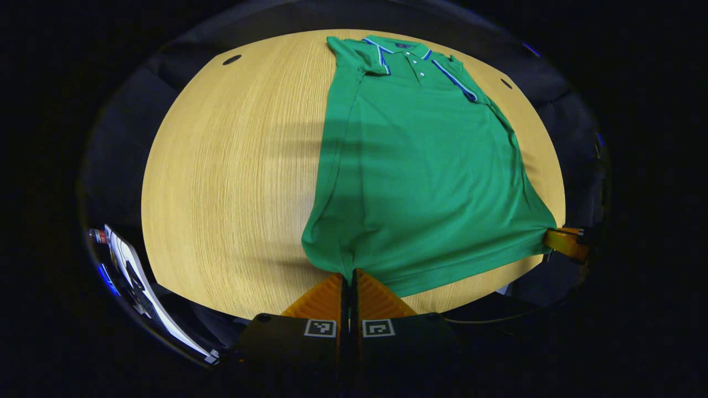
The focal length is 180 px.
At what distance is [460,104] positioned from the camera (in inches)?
9.59

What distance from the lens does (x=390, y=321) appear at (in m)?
0.07

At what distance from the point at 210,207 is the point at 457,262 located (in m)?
0.34

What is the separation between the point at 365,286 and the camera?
4.78 inches

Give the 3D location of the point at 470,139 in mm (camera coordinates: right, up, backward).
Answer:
(196, 120, -229)

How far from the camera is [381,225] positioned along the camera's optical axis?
7.55 inches

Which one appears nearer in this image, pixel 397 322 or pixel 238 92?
pixel 397 322

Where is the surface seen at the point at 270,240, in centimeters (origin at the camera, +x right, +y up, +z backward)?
(-9.7, -5.0, -18.7)

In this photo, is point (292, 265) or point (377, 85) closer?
point (292, 265)

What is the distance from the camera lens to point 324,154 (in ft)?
0.66

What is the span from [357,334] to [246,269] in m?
0.18

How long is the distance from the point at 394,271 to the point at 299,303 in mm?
122

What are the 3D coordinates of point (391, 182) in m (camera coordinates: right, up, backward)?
(0.046, 0.028, -0.203)

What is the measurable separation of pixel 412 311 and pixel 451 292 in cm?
16.4

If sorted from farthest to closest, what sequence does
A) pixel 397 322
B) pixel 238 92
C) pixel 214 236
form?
pixel 238 92, pixel 214 236, pixel 397 322

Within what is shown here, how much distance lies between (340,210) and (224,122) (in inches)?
10.02

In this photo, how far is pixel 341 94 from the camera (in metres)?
0.22

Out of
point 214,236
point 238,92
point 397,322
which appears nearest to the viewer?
point 397,322

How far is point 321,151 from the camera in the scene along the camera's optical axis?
202 millimetres

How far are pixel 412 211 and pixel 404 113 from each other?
0.550ft

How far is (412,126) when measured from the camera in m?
0.22

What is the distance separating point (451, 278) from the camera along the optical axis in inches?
7.39
